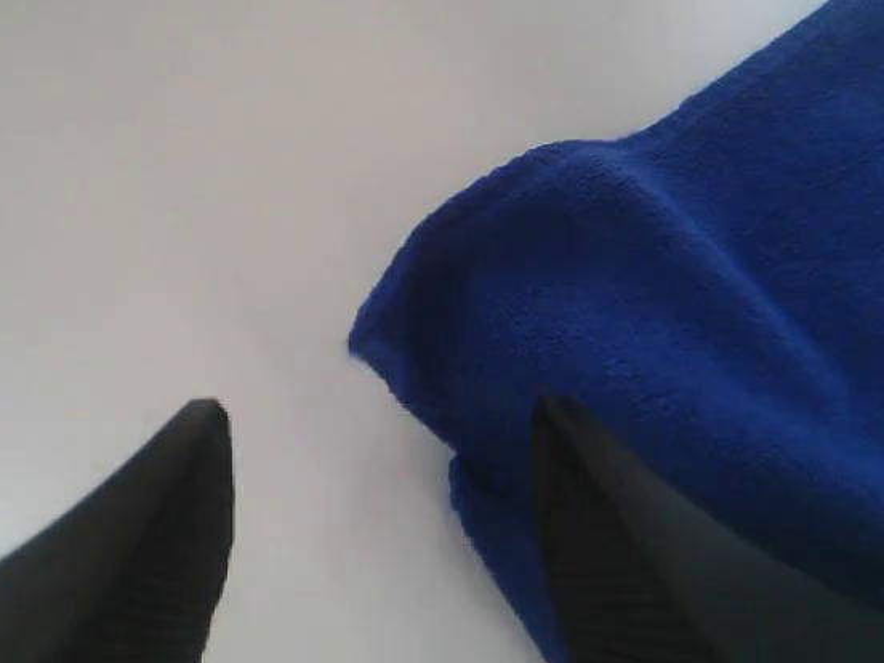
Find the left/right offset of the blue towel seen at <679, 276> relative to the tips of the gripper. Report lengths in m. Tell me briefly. Approximately 0.072 metres to the right.
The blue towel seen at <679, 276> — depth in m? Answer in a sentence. Its depth is about 0.187 metres.
